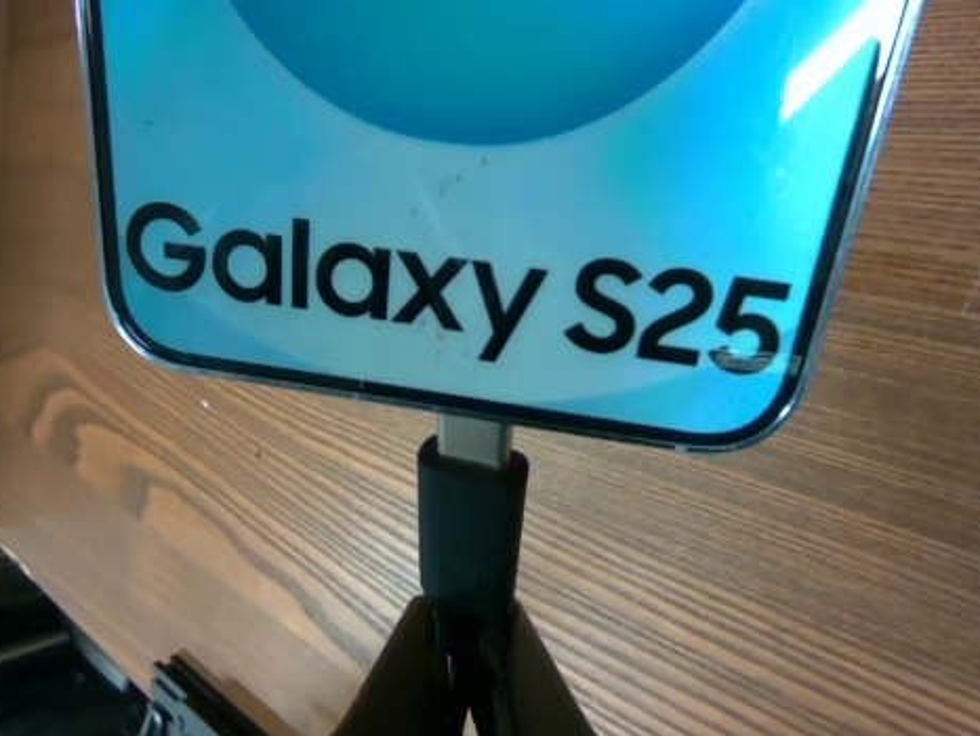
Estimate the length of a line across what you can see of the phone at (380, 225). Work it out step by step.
Physical size ≈ 6.6 cm
Edge pixels: (101, 225), (854, 225)
Apparent size = 854 - 101 = 753 px
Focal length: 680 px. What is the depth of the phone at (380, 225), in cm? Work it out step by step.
Depth = focal length * physical size / apparent size = 680 * 6.6 / 753 = 6.0 cm
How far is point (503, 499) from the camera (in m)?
0.077
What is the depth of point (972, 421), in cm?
21.8
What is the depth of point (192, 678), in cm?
49.8
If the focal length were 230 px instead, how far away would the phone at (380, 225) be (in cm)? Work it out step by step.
Depth = focal length * physical size / apparent size = 230 * 6.6 / 753 = 2.0 cm
